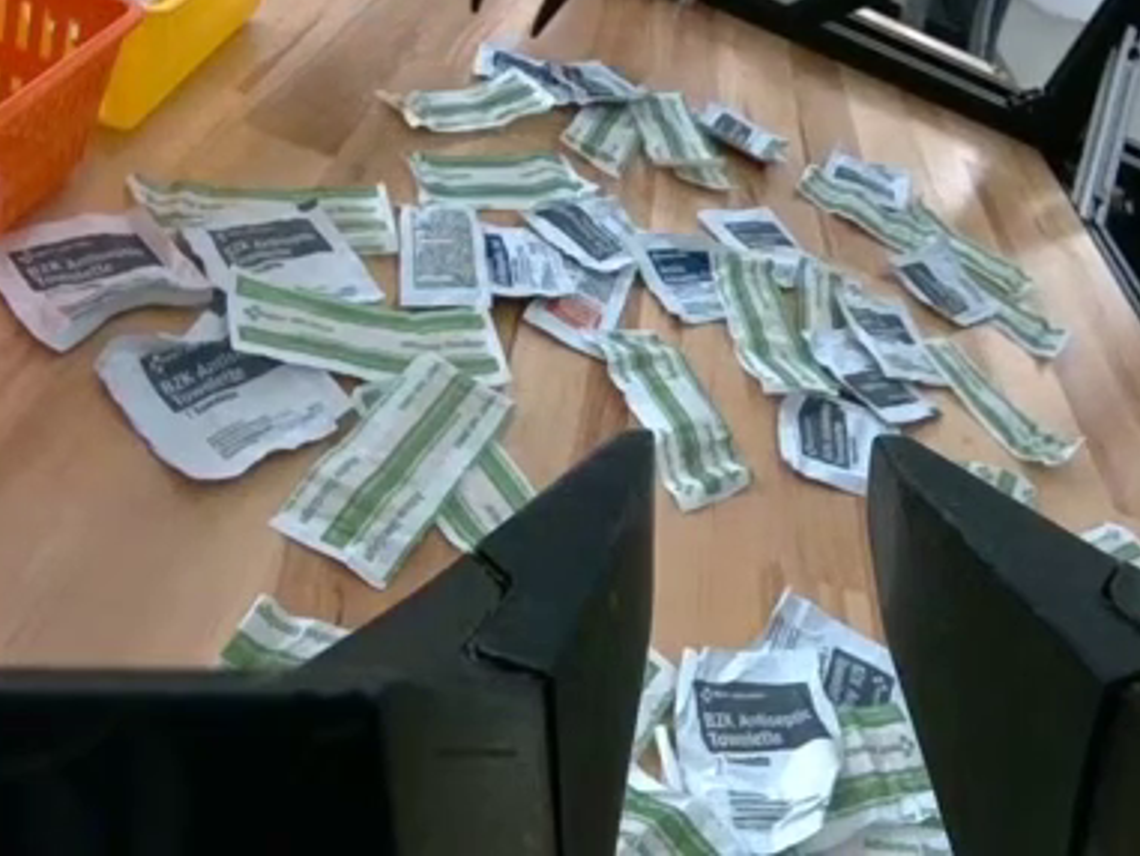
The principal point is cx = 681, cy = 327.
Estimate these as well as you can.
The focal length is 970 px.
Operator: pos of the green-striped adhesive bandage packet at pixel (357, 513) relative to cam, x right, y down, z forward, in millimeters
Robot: (-89, 52, 267)
